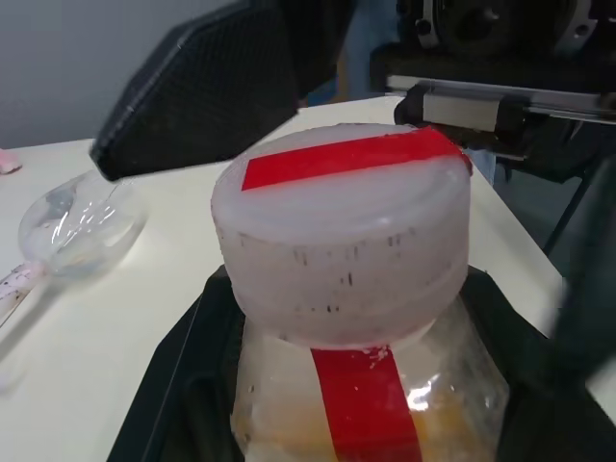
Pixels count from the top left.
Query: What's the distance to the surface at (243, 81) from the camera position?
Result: around 0.075 m
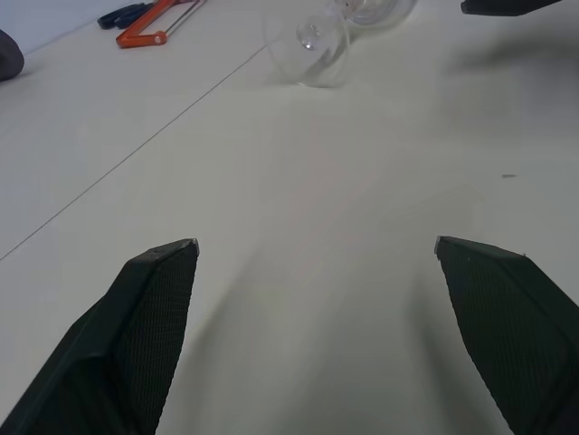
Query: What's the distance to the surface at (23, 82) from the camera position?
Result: around 0.403 m
